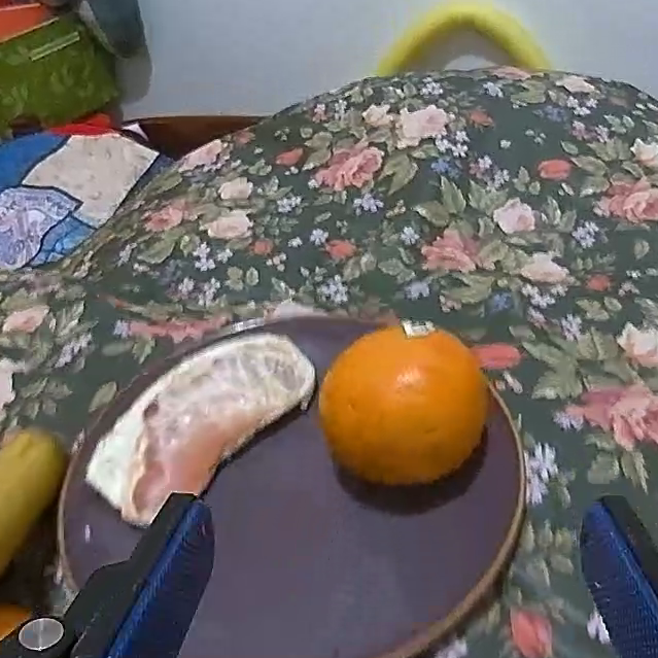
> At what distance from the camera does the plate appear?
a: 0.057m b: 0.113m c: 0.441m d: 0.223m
d
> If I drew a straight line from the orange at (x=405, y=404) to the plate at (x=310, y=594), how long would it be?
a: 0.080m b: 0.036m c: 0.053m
a
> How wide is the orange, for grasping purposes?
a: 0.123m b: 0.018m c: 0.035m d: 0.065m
d
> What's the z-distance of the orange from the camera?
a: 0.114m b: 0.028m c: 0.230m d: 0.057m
c
